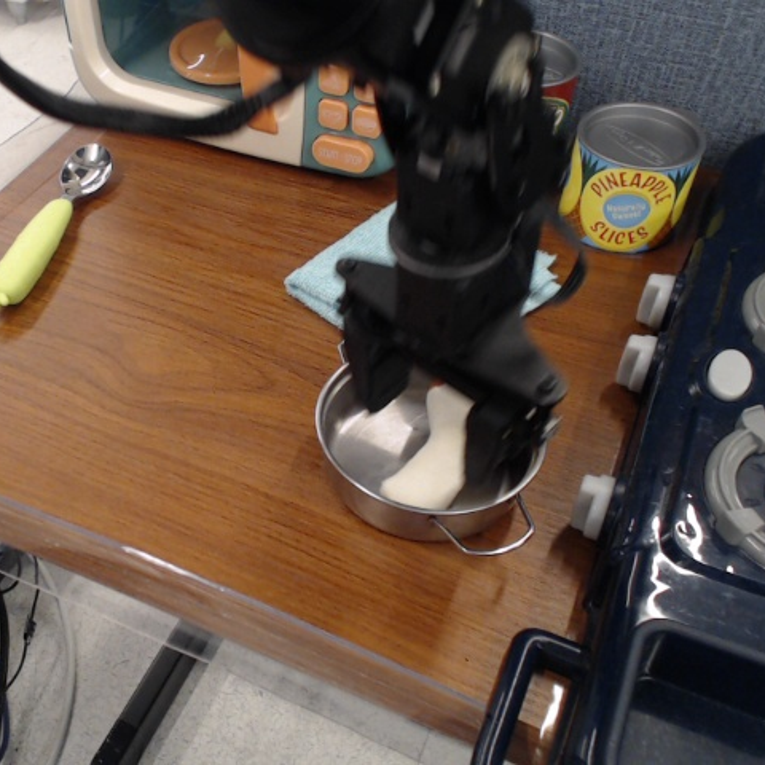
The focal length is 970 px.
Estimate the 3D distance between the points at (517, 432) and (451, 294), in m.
0.066
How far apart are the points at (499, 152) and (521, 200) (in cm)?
3.1
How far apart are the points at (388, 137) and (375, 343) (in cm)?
9.8
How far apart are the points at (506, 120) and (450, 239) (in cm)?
5.0
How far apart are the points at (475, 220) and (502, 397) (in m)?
0.075
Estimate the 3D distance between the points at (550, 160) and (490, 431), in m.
0.100
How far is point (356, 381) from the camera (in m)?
0.401
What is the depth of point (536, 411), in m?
0.341
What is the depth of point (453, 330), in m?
0.333
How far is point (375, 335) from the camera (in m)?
0.377
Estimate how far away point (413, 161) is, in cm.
29.3
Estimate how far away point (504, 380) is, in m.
0.334
